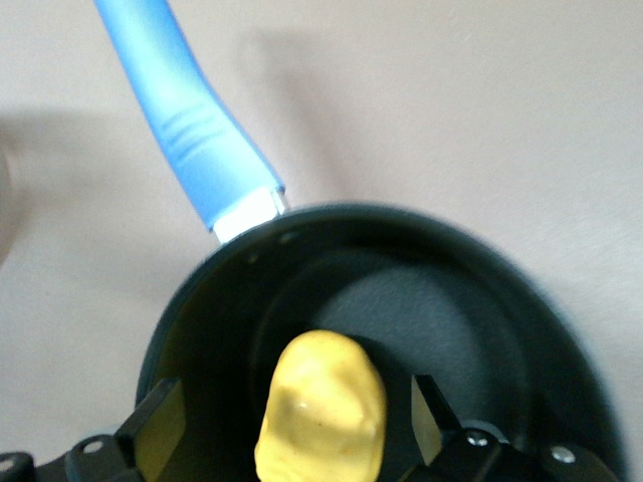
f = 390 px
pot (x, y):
[421, 331]
